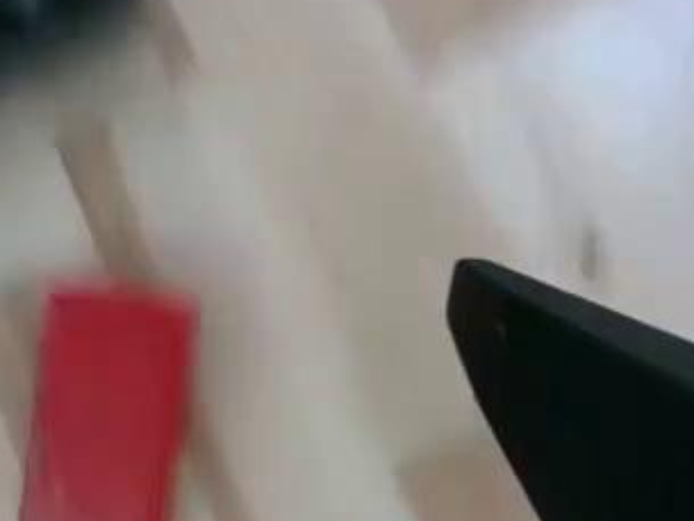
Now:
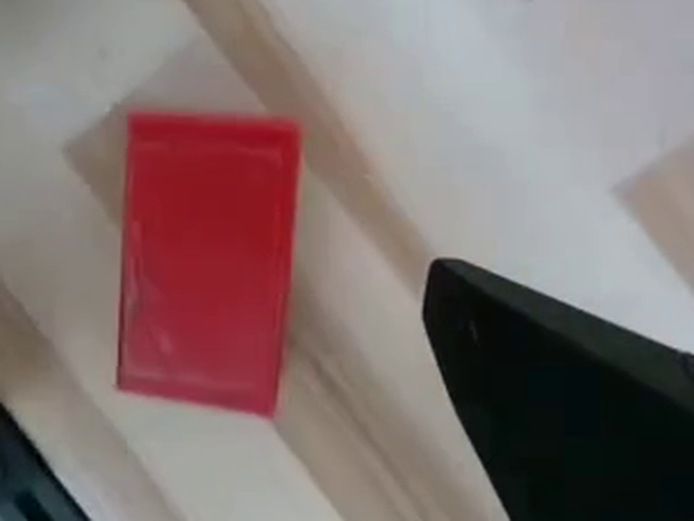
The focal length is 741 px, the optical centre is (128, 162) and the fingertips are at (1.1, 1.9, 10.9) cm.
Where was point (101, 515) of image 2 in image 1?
out of view
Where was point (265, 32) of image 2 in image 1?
[136, 246]
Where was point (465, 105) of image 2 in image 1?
[283, 354]
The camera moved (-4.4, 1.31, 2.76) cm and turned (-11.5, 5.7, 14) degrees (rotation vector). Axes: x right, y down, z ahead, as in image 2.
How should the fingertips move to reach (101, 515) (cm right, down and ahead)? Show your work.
In image 1: out of view, so can't triangulate
Depth ~ 18.3 cm
Right of the camera = (x - centre x) * depth / focal length = (101 - 128) * 18.3 / 741 = -0.7 cm
Down from the camera = (y - centre y) * depth / focal length = (515 - 162) * 18.3 / 741 = 8.7 cm
Offset = (right, down, depth) - fingertips = (-0.7, 8.7, 18.3) - (1.1, 1.9, 10.9) = (-1.8, 6.8, 7.4) cm
Is that point where the fingertips would close? no
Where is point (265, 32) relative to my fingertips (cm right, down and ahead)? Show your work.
In image 1: (136, 246)
Lens distortion: small
Corrected for the turn = (136, 246) rotated by (11.5, -5.7, -14) degrees = (65, 103)
Disparity in x = 65 - 265 = -200 px
Pixels from centre = 65 - 128 = -63 px
Depth = (focal length * move right - pixels from centre * move ahead) / disparity = (741 * (-4.4) - (-63) * 2.76) / (-200) = (-3260.4 - (-173.88)) / (-200) = -3086.52 / (-200) = 15.4 cm
Right of the camera = (x - centre x) * depth / focal length = (265 - 128) * 15.4 / 741 = 2.8 cm
Down from the camera = (y - centre y) * depth / focal length = (32 - 162) * 15.4 / 741 = -2.7 cm
Offset = (right, down, depth) - fingertips = (2.8, -2.7, 15.4) - (1.1, 1.9, 10.9) = (1.7, -4.6, 4.5) cm
Is that point where the fingertips would close? no
